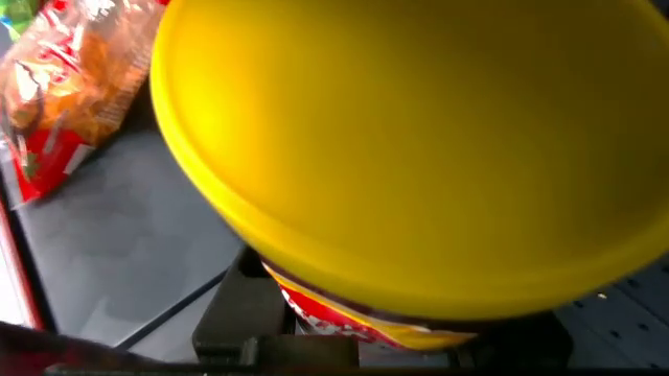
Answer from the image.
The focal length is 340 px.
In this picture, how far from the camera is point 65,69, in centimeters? 27.0
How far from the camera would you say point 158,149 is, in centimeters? 32.5
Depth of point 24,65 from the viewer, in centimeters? 27.6
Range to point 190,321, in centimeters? 23.9
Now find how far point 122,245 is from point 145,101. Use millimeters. 164
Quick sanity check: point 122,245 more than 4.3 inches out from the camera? Yep.
